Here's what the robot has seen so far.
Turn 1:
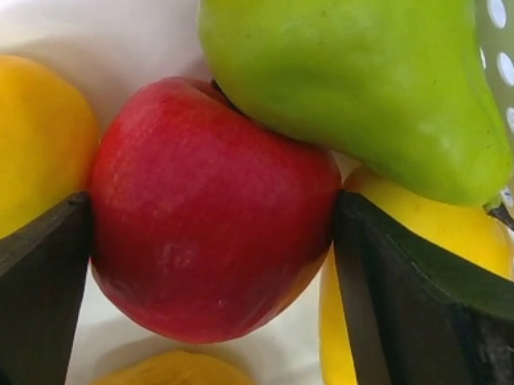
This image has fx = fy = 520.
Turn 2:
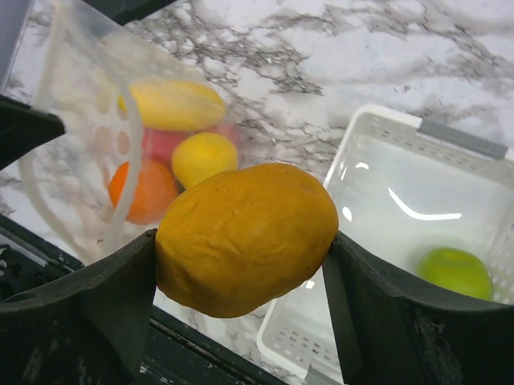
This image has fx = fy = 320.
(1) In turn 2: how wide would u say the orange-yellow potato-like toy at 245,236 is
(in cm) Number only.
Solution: 7.7
